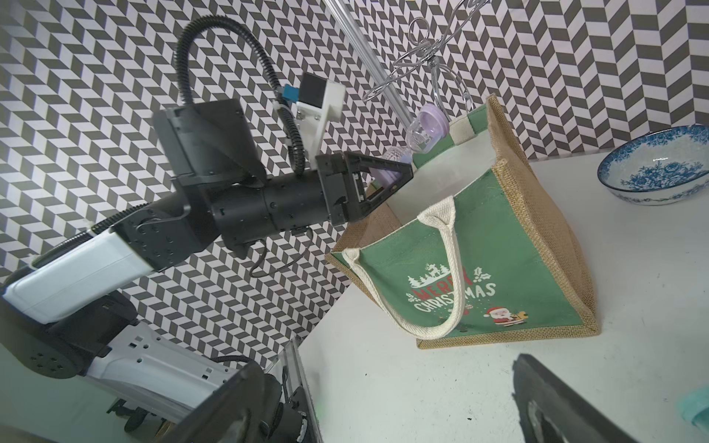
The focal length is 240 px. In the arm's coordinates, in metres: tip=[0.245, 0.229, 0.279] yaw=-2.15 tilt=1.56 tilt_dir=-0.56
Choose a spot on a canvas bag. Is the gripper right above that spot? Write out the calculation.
Canvas bag: at (473, 271)
Where the gripper would land: below the picture
Offset right in the picture: about 0.046 m
Offset up in the picture: about 0.164 m
Picture right, in the arm's axes = (cos(yaw), sin(yaw)) = (cos(-2.15), sin(-2.15)) = (-0.547, -0.837)
Picture up, in the arm's axes = (-sin(yaw), cos(yaw)) = (0.837, -0.547)
Move = offset right * picture right + offset up * picture up = 0.046 * (-0.547, -0.837) + 0.164 * (0.837, -0.547) = (0.112, -0.128) m
Target = tip + move = (0.245, 0.229) + (0.112, -0.128) = (0.357, 0.101) m
Length of the move = sqrt(0.112^2 + (-0.128)^2) = 0.170 m
Lined up (within 0.02 m)? 0.170 >= 0.02, so no
